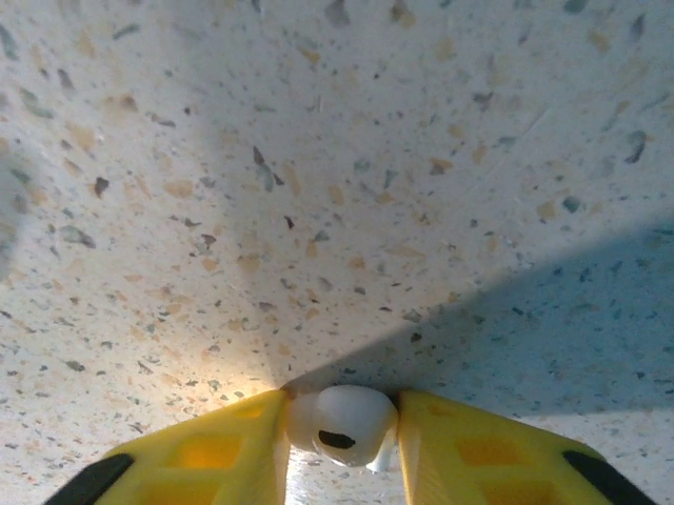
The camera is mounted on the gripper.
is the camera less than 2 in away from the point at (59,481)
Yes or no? no
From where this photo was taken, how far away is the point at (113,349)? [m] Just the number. 0.085
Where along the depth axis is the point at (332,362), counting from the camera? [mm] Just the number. 84
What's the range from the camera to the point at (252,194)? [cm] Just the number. 6.2
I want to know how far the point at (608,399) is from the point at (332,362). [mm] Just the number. 60
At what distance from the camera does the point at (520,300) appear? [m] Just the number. 0.072
